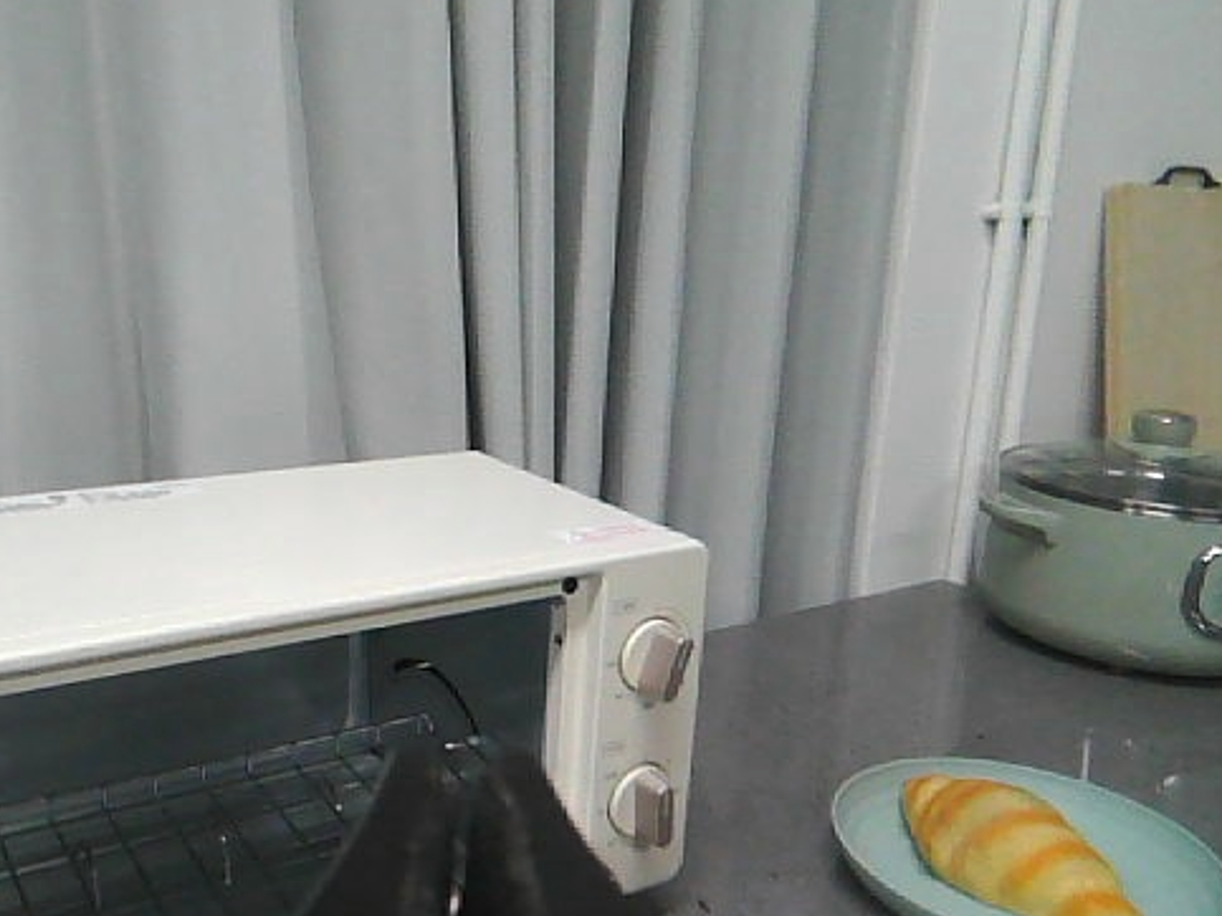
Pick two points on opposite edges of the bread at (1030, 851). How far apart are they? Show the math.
Actual size: about 5.8 cm
Opposite edges: (1003, 906), (1053, 807)
Size in the image = sqrt((1053 - 1003)^2 + (906 - 807)^2) = 111 px
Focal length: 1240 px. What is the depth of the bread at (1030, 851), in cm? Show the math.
Depth = focal length * actual size / size in the image = 1240 * 5.8 / 111 = 64.8 cm
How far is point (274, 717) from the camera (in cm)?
68.1
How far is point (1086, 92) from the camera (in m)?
1.094
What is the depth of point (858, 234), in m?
1.039
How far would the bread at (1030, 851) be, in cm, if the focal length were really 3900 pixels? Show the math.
Depth = focal length * actual size / size in the image = 3900 * 5.8 / 111 = 203.8 cm
